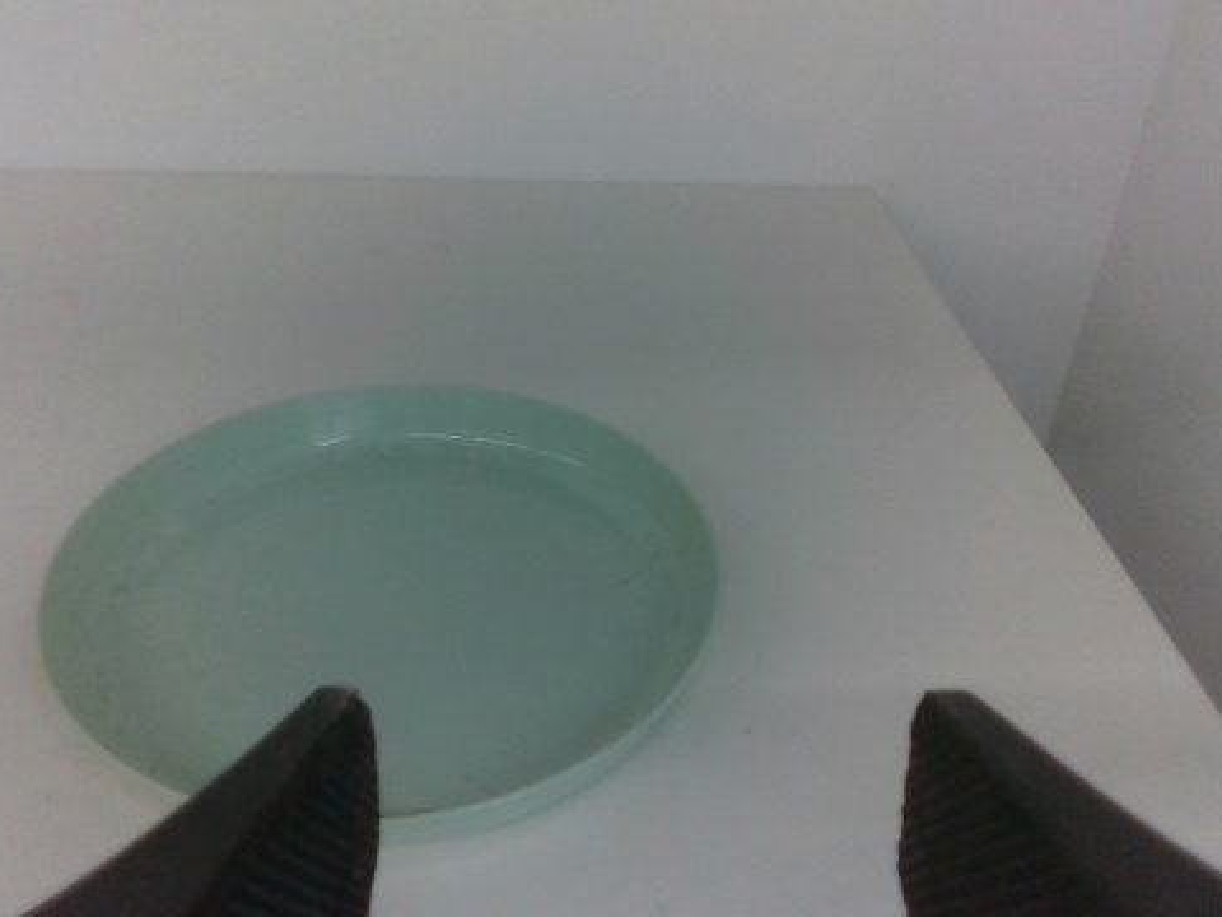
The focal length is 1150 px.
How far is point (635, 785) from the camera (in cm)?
28.4
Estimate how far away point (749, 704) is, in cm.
30.8
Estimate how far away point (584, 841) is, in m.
0.27
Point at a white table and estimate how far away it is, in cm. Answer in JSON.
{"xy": [411, 268], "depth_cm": 53.1}
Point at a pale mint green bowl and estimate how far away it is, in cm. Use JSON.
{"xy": [380, 592], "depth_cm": 34.1}
